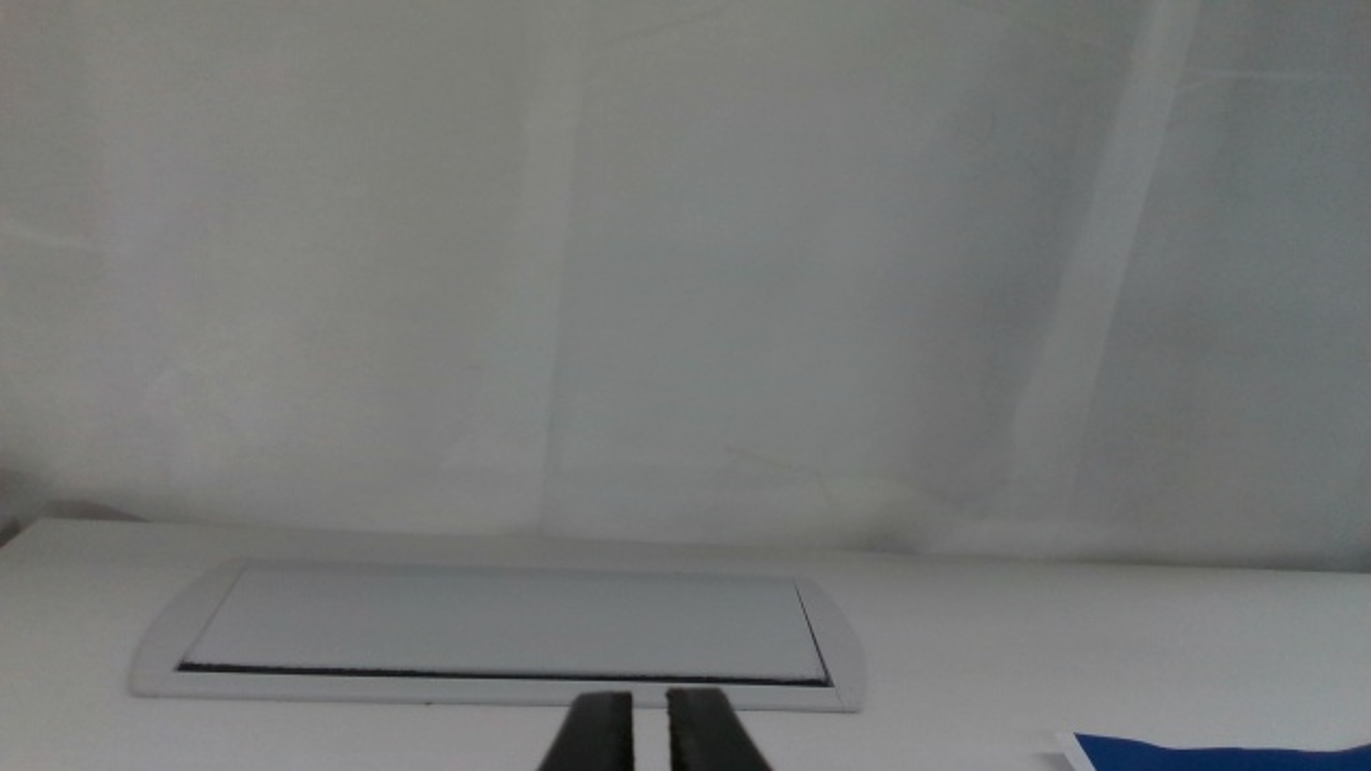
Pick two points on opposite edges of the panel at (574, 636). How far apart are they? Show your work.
Physical span ≈ 34.7 cm
Edges: (154, 626), (858, 644)
Span in the image = √((858 - 154)² + (644 - 626)²) = 704 px
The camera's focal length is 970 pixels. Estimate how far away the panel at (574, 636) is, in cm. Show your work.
Depth = focal length · physical span / span in the image = 970 · 34.7 / 704 = 47.8 cm
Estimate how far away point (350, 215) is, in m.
0.52
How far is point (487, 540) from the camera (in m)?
0.58
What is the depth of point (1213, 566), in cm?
63.6
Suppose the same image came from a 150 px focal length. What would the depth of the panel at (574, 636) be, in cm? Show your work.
Depth = focal length · physical span / span in the image = 150 · 34.7 / 704 = 7.4 cm
